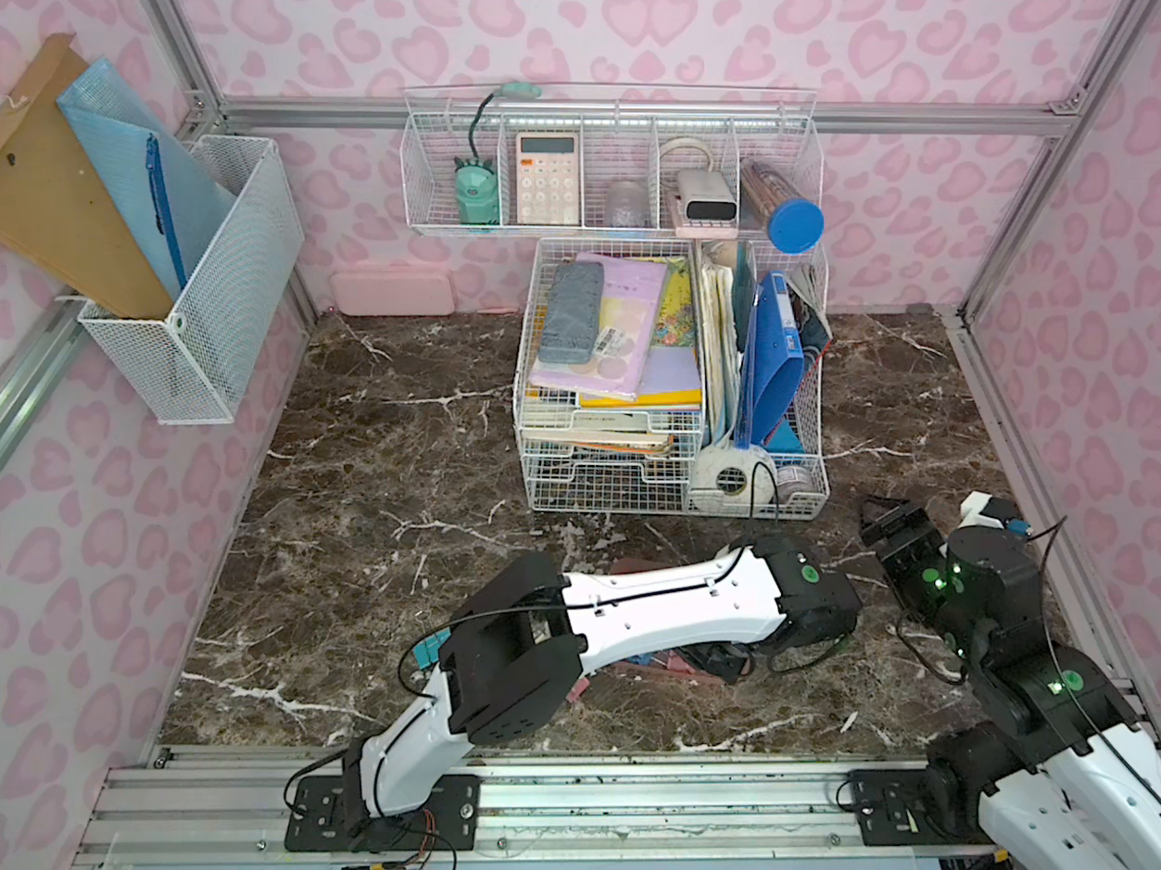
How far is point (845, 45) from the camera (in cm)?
92.2
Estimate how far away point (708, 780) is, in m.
0.781
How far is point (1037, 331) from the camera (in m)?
1.105
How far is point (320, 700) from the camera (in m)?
0.831
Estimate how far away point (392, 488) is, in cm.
101.4
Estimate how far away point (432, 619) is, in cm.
88.9
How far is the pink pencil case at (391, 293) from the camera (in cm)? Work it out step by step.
Opposite edges: (329, 293), (453, 293)
Real size ≈ 21.6 cm
Size in pixels = 453 - 329 = 124 px
Focal length ≈ 690 px
Distance from the camera = focal length · real size / size in pixels = 690 · 21.6 / 124 = 120.2 cm
